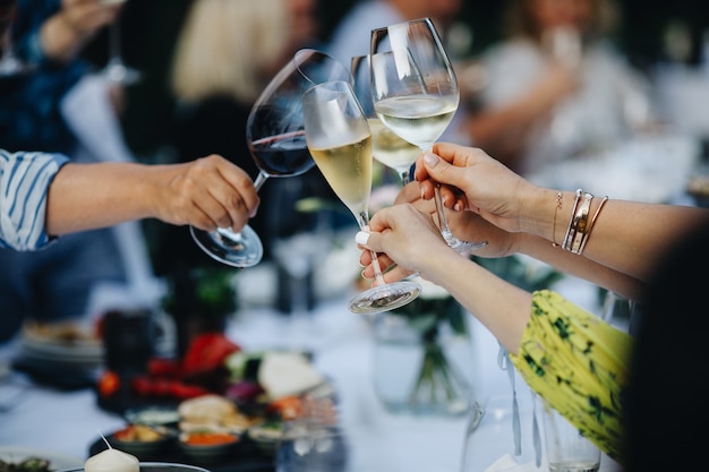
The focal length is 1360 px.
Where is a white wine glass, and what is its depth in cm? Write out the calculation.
Position in the image: (416, 93)
Edge pixels: (398, 23), (459, 251)
Size in pixels = √((459 - 398)² + (251 - 23)²) = 236 px
Physical size ≈ 22.8 cm
Distance from the camera = focal length × physical size / size in pixels = 1360 × 22.8 / 236 = 131.4 cm
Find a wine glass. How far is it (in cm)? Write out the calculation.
Position in the image: (350, 176)
Edge pixels: (325, 83), (389, 309)
Size in pixels = √((389 - 325)² + (309 - 83)²) = 235 px
Physical size ≈ 22.1 cm
Distance from the camera = focal length × physical size / size in pixels = 1360 × 22.1 / 235 = 127.9 cm
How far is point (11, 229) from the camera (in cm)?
154.9
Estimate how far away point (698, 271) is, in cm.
88.1
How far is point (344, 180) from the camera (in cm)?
130.3
